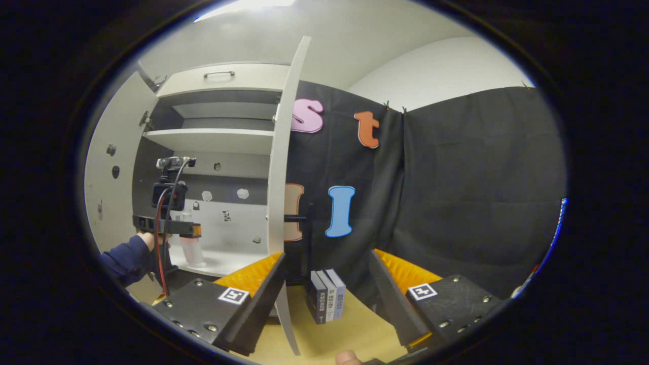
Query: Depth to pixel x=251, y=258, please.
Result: approx. 19.5 inches
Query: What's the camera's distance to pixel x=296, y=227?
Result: approx. 29.7 inches
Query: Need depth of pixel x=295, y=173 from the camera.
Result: approx. 29.6 inches
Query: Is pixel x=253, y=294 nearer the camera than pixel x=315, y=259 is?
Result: yes
